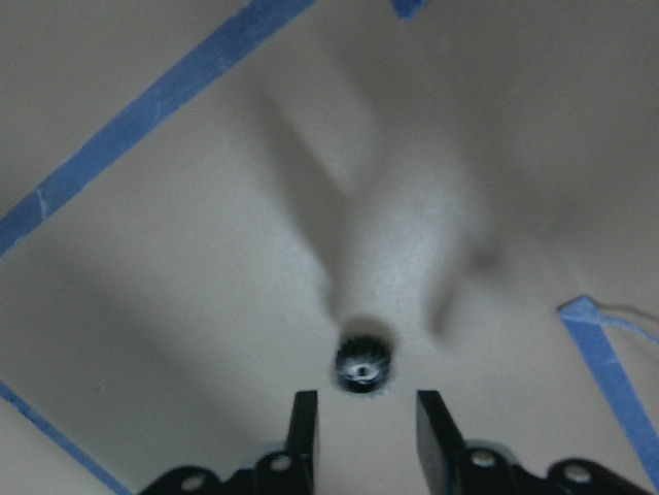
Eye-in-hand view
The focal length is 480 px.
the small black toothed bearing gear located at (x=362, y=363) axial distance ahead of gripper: 0.025 m.
